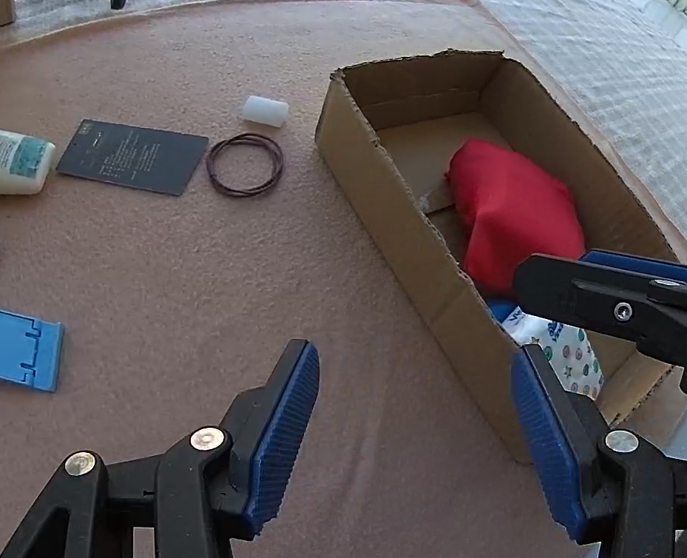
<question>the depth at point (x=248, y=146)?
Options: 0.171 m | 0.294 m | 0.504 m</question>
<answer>0.294 m</answer>
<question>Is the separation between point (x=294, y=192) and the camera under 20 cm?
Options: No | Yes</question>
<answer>No</answer>
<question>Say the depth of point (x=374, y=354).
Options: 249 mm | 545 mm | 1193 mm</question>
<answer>249 mm</answer>
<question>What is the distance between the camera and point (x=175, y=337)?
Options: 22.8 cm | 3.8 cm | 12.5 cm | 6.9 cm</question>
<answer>22.8 cm</answer>
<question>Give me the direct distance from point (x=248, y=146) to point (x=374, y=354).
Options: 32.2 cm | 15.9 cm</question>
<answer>15.9 cm</answer>
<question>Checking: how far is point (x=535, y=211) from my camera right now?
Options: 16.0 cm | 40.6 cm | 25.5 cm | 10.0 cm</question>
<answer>25.5 cm</answer>
